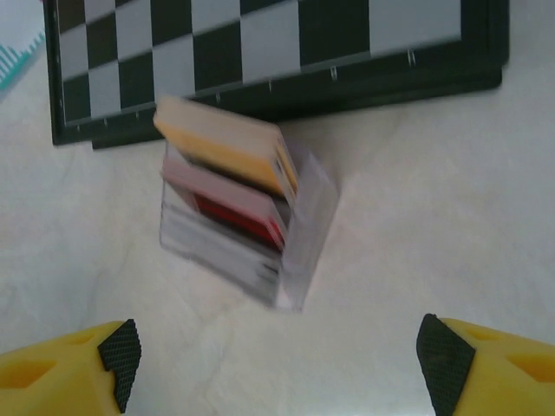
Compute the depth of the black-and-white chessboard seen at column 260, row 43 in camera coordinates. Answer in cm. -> around 20.4 cm
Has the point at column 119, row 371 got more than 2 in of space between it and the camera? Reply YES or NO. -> YES
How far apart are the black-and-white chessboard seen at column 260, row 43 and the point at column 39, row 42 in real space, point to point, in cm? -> around 34.7 cm
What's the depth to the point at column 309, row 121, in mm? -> around 236 mm
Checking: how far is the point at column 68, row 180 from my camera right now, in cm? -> around 38.6 cm
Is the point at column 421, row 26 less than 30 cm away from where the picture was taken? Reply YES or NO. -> YES
